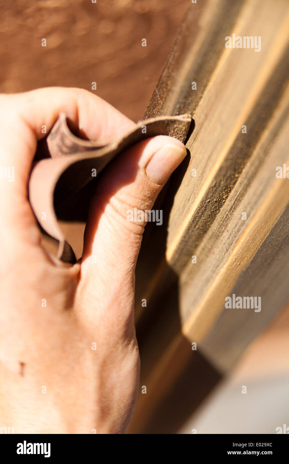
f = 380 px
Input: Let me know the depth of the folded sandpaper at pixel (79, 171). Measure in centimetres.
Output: 15.1
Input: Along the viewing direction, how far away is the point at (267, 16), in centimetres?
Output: 12.4
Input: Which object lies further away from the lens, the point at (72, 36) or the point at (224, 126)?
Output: point at (72, 36)
